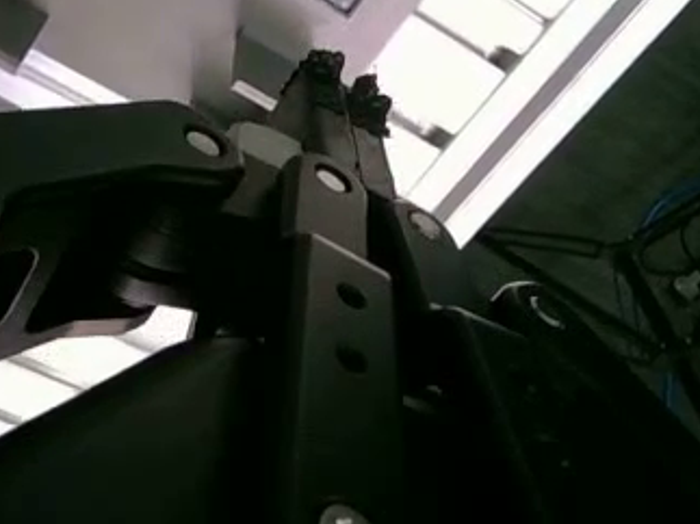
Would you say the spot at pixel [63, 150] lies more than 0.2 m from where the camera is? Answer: no
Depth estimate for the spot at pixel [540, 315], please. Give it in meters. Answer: 0.12 m
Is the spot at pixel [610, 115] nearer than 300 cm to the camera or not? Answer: yes
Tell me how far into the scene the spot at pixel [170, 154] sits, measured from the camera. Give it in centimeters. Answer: 11 cm
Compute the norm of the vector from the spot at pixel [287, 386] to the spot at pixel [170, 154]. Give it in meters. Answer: 0.04 m
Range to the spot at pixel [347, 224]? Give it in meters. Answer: 0.11 m
